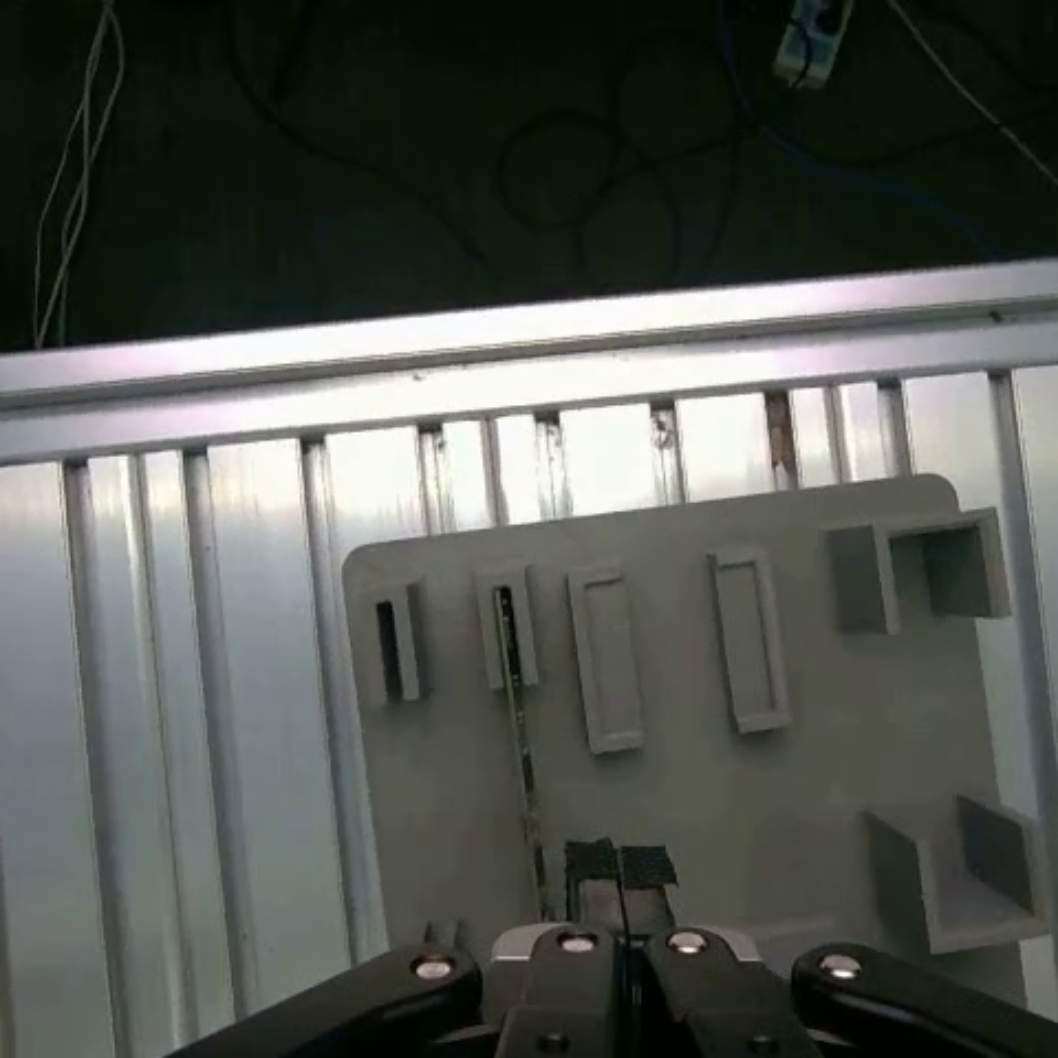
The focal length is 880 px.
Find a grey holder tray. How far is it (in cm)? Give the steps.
Position in the image: (752, 693)
Edges: (374, 810), (989, 734)
Apparent span = √((989 − 374)² + (810 − 734)²) = 620 px
Real span ≈ 20.6 cm
Distance = focal length × real span / apparent span = 880 × 20.6 / 620 = 29.2 cm
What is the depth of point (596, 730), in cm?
27.6
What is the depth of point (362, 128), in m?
1.132
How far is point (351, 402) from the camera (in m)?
0.297
